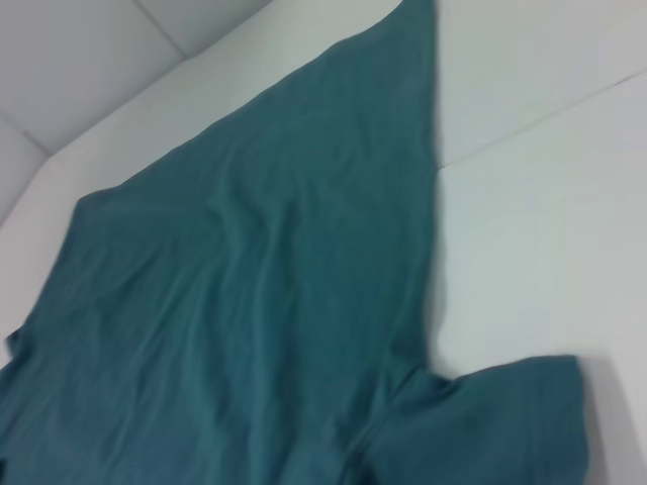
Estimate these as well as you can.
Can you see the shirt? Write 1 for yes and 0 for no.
1

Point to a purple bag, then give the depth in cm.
not in the image

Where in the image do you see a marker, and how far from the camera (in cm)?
marker not found

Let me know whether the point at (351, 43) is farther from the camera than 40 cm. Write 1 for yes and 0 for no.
1

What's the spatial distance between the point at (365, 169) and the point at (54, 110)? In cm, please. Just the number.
88.8

